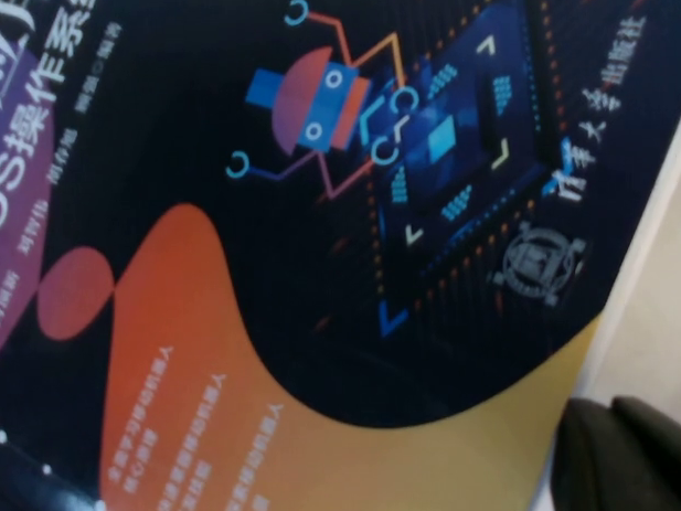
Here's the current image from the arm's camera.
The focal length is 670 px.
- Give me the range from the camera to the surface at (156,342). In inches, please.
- 5.8 in
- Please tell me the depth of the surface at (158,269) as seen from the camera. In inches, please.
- 5.9 in
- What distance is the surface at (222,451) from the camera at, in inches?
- 5.5 in
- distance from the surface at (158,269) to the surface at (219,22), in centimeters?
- 5.7 cm
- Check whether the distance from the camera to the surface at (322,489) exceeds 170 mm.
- No
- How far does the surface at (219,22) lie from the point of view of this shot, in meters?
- 0.152 m
